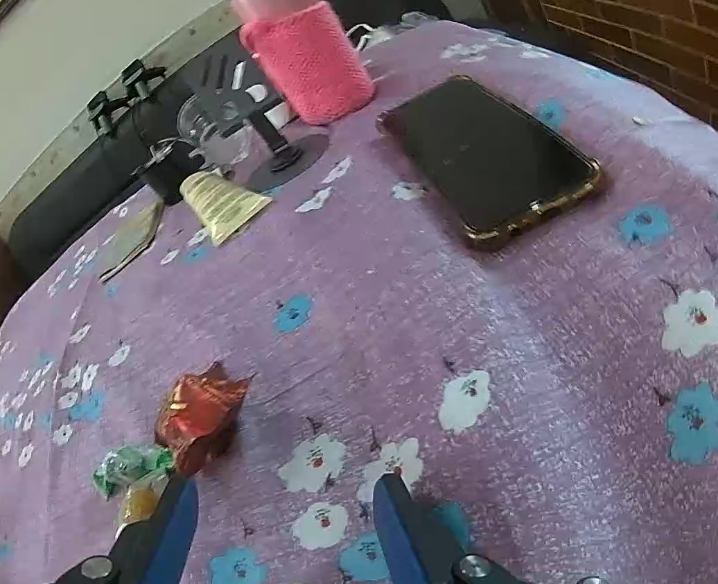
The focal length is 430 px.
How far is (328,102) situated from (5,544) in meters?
0.46

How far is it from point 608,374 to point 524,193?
9.4cm

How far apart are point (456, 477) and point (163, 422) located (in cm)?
12.2

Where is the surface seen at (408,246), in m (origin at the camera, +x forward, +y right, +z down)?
(0.202, 0.024, -0.022)

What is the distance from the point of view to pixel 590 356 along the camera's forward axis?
12.7 centimetres

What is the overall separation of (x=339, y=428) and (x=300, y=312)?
0.07 meters

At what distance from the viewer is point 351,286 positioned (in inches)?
8.08

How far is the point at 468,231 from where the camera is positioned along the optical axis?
0.18 meters

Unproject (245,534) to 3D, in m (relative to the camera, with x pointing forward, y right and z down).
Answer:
(0.137, -0.041, 0.091)

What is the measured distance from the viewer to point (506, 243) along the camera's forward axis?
177 millimetres

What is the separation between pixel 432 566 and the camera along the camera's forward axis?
7.1 cm

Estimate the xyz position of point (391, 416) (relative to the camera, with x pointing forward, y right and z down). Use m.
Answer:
(0.148, 0.012, 0.044)

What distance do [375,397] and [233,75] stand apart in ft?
0.97

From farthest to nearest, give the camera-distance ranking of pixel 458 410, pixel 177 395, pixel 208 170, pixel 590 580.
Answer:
1. pixel 208 170
2. pixel 177 395
3. pixel 458 410
4. pixel 590 580

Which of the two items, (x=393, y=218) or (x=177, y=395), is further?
(x=393, y=218)

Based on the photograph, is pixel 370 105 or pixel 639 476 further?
pixel 370 105

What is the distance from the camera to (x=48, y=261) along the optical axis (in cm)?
139.2

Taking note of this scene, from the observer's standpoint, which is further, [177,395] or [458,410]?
[177,395]

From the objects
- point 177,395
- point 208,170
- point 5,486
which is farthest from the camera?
point 208,170

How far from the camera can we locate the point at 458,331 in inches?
6.21

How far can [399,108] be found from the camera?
0.29 m

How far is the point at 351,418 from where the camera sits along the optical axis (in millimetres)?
156

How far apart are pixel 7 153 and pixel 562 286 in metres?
2.01
